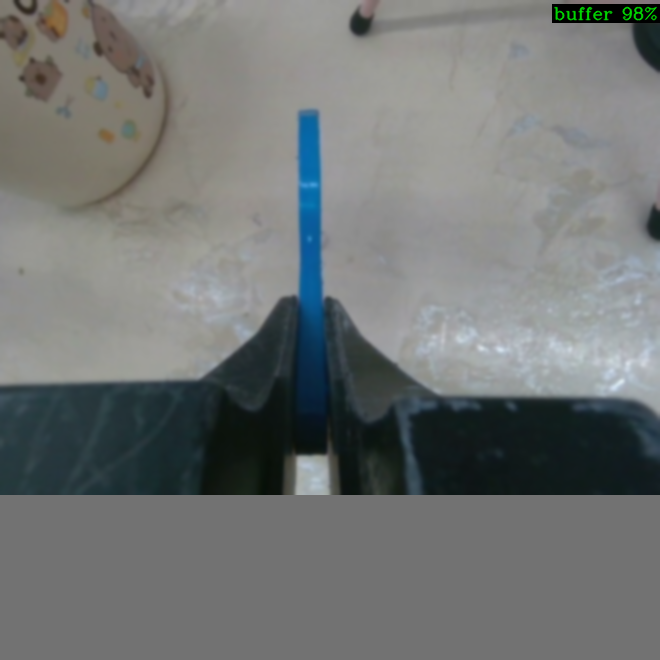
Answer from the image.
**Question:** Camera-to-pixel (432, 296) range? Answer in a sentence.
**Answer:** Judging by eye, pixel (432, 296) is 35.7 cm from the camera.

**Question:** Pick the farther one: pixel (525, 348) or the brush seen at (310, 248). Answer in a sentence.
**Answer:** Of pixel (525, 348) and the brush seen at (310, 248), the one farther from the camera is pixel (525, 348).

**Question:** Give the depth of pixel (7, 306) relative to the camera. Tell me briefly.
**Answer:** The z-distance from the camera to pixel (7, 306) is 48.7 cm.

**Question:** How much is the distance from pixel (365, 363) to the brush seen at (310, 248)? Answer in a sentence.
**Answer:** The distance of pixel (365, 363) from the brush seen at (310, 248) is about 6.5 cm.

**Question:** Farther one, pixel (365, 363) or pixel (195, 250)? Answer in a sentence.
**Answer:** Between pixel (365, 363) and pixel (195, 250), the greater distance from the camera belongs to pixel (195, 250).

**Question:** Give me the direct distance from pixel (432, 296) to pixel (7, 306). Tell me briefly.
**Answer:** The Euclidean distance from pixel (432, 296) to pixel (7, 306) measures 46.4 cm.

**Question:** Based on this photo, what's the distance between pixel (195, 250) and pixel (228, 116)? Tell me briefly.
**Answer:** Straight-line distance, pixel (195, 250) to pixel (228, 116): 14.4 cm.

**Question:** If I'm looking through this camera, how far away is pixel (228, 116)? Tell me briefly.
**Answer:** The range from the camera to pixel (228, 116) is 46.2 cm.

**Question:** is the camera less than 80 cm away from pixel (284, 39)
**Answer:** Yes.

